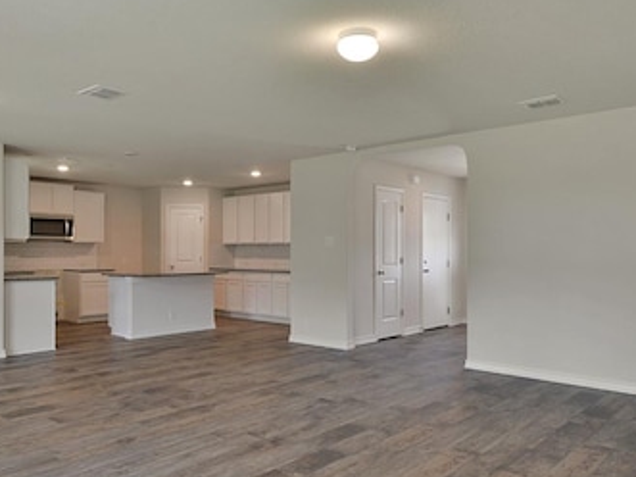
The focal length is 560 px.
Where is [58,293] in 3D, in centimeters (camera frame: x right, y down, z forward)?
(-453, 97, 945)

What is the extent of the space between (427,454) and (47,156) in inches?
242

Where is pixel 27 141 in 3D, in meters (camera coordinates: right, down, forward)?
(-3.26, -1.07, 6.20)

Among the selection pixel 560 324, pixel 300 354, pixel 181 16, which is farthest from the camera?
pixel 300 354

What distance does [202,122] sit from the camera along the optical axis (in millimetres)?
5417

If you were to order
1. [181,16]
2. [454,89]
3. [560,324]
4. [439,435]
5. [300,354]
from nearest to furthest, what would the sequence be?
[181,16] < [439,435] < [454,89] < [560,324] < [300,354]

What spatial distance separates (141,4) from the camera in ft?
9.45

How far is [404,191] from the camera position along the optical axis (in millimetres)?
8018

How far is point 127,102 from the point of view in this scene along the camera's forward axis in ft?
15.5

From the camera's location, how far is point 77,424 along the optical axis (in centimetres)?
383

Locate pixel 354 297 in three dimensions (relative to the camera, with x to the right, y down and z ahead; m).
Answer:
(0.45, 0.76, 7.04)

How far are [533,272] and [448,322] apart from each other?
11.9ft

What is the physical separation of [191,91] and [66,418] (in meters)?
2.65

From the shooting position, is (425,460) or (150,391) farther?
(150,391)

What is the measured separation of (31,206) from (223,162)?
11.2 ft

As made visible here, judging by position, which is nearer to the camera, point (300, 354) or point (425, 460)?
point (425, 460)

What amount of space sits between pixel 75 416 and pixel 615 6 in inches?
169

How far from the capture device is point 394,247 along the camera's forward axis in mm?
7777

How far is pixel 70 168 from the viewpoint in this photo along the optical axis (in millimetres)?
8180

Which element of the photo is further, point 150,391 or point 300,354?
point 300,354

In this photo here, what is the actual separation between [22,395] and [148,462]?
213 cm

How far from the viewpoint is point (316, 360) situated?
6.21 metres

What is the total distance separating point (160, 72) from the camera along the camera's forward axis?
12.9 ft
